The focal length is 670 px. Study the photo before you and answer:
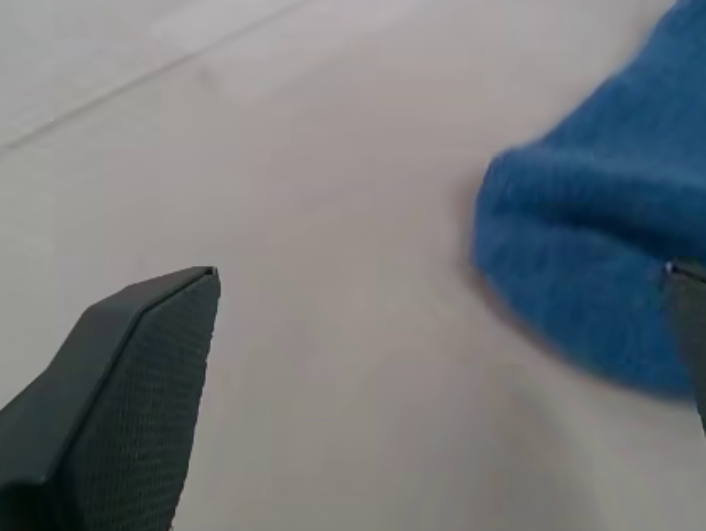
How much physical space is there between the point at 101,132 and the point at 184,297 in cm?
13.0

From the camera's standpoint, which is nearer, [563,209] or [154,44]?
[563,209]

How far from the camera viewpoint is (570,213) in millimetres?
155

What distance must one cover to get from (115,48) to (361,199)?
0.387 ft

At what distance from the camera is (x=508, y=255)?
0.505 ft

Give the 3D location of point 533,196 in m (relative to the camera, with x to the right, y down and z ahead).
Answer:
(0.044, -0.017, 0.159)

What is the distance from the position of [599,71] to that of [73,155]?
160 mm

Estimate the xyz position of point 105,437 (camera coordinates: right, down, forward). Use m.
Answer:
(-0.024, 0.017, 0.065)

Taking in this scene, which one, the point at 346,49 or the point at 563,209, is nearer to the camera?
the point at 563,209

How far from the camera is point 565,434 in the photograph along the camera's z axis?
0.126 meters

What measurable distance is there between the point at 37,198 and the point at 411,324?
11.0cm

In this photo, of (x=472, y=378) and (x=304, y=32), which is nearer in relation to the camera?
(x=472, y=378)

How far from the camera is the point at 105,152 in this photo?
0.630 ft

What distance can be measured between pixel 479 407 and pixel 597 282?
0.040 m

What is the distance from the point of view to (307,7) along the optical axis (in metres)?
0.236

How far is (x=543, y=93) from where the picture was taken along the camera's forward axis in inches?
7.59

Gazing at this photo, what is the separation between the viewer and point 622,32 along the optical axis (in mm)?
212

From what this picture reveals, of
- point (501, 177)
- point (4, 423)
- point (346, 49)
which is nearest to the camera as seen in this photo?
point (4, 423)

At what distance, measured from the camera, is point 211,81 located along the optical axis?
8.32 inches

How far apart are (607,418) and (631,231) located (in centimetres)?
4.6

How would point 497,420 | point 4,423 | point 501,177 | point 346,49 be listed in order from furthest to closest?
point 346,49 > point 501,177 > point 497,420 > point 4,423

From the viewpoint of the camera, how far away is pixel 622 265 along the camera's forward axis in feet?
0.471

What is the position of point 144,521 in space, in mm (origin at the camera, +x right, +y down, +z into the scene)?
(-22, 27, 73)
